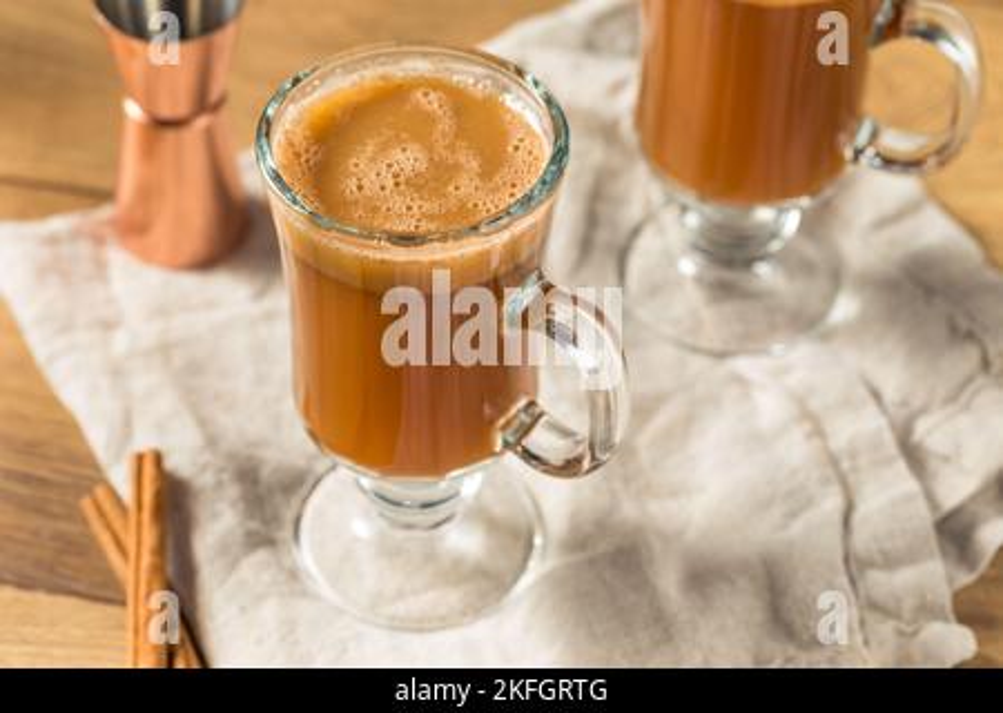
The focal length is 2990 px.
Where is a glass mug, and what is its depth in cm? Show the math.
Pixel: (440, 415)
Opposite edges: (417, 45), (440, 624)
Size in pixels = √((440 − 417)² + (624 − 45)²) = 579 px
Physical size ≈ 14.8 cm
Distance = focal length × physical size / size in pixels = 2990 × 14.8 / 579 = 76.4 cm
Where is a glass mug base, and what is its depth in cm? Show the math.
Pixel: (417, 544)
Opposite edges: (295, 549), (542, 540)
Size in pixels = √((542 − 295)² + (549 − 540)²) = 247 px
Physical size ≈ 6.8 cm
Distance = focal length × physical size / size in pixels = 2990 × 6.8 / 247 = 82.3 cm
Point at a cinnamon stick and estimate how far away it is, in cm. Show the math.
Pixel: (145, 562)
Opposite edges: (145, 667), (148, 451)
Size in pixels = √((148 − 145)² + (667 − 451)²) = 216 px
Physical size ≈ 5.7 cm
Distance = focal length × physical size / size in pixels = 2990 × 5.7 / 216 = 78.9 cm
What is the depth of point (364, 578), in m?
0.815
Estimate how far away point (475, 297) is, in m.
0.732
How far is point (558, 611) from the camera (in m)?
0.799
